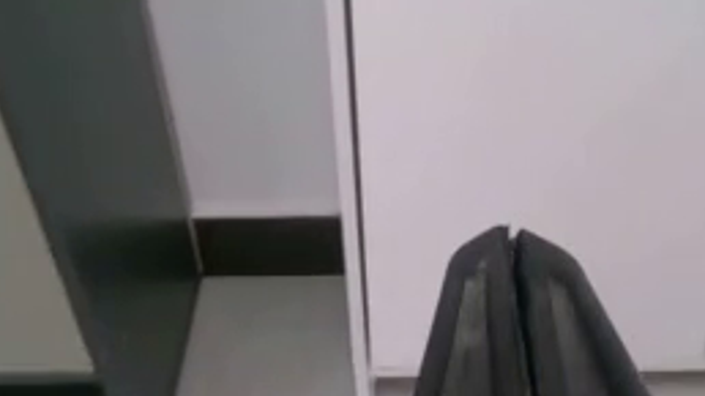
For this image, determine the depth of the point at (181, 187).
82 cm
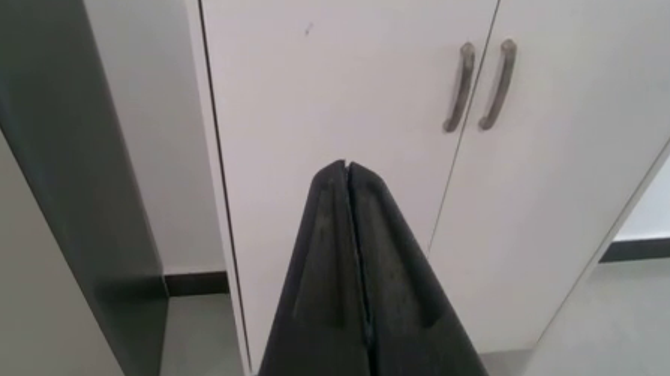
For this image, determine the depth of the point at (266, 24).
37 cm
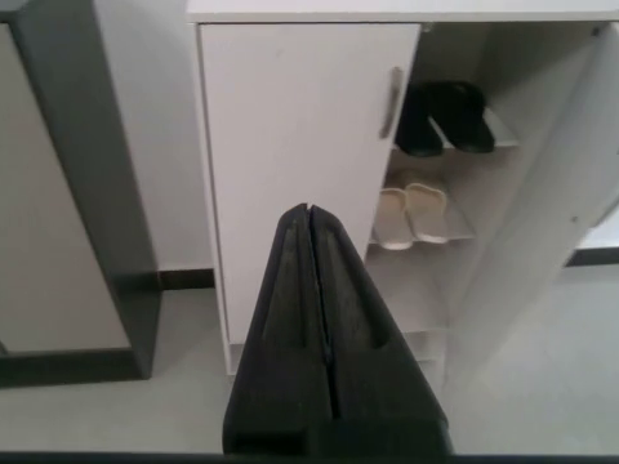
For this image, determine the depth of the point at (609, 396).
97 cm
